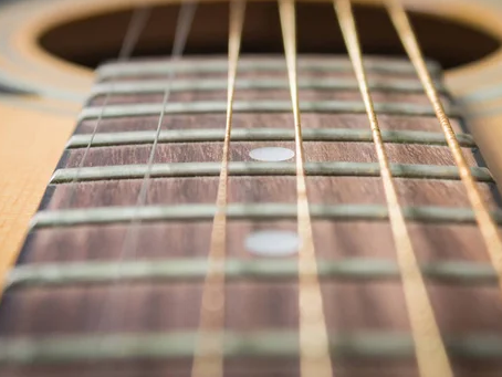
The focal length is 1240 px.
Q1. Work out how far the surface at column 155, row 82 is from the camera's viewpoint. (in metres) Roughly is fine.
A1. Roughly 0.19 m.

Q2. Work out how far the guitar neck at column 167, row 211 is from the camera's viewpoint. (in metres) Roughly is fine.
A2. Roughly 0.14 m.

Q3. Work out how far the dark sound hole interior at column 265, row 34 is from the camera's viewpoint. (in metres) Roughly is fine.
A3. Roughly 0.26 m.

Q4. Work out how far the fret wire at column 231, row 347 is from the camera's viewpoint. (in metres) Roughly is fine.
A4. Roughly 0.12 m.

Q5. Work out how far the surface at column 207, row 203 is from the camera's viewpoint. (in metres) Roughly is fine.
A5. Roughly 0.14 m.

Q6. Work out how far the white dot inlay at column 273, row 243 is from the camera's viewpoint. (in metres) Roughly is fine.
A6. Roughly 0.14 m.

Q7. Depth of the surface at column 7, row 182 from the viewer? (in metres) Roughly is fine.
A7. Roughly 0.16 m.

